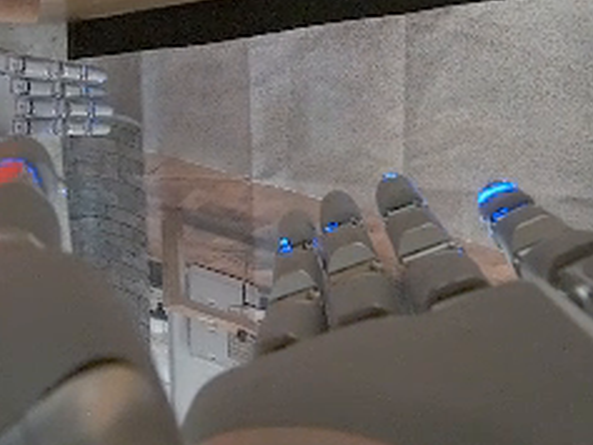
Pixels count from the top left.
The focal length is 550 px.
Range to the spot at (519, 43) in cm? Digits only. -> 61.8
Estimate how far from the lens the spot at (389, 86) is. Report lengths in cm. Digits only. -> 69.4
Estimate depth: the spot at (173, 161). Report lengths in cm. Digits only. -> 89.2
Distance, the spot at (389, 86) to the spot at (544, 63) in cm? Digits only. -> 16.5
Tell me how far into the scene the spot at (544, 63) sits, measured from the camera. Report lengths in cm. Digits only. -> 60.9
